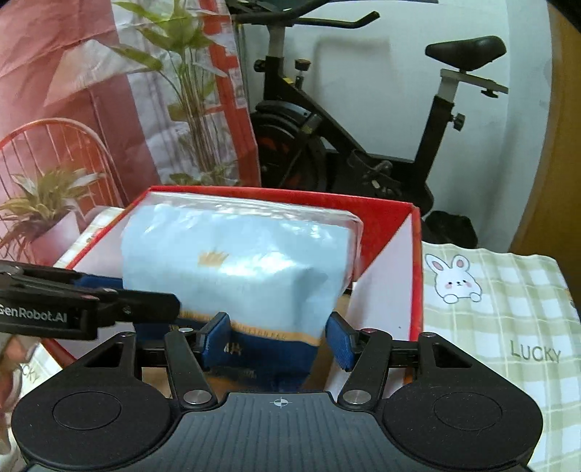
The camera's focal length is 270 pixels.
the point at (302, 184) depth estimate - 1.06 metres
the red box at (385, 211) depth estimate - 0.22 metres
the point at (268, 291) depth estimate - 0.13 metres
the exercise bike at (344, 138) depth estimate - 0.84 metres
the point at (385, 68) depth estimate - 0.80 metres
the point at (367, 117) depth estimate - 0.98 metres
